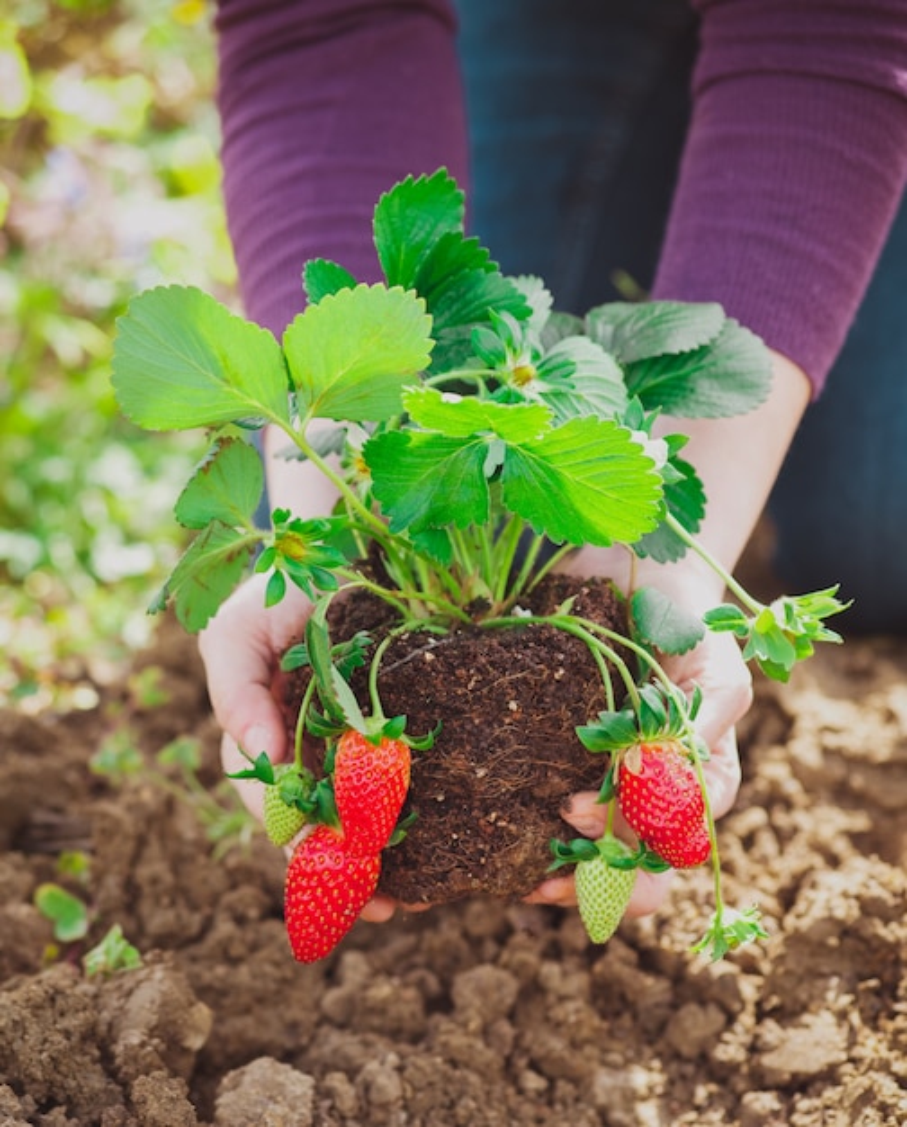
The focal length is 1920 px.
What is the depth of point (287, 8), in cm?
84.4
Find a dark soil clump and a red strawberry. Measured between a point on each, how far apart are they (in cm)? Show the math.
Dark soil clump: pixel (488, 742), depth ≈ 64.7 cm
Red strawberry: pixel (324, 893), depth ≈ 63.4 cm
Difference across the image ≈ 7.3 cm
Depth difference = 64.7 - 63.4 = 1.3 cm
Distance = √(difference across the image² + depth difference²) = √(7.3² + 1.3²) = 7.4 cm
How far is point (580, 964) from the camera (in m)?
0.770
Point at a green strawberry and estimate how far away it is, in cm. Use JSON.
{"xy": [603, 892], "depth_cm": 63.8}
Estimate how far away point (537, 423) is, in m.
0.568
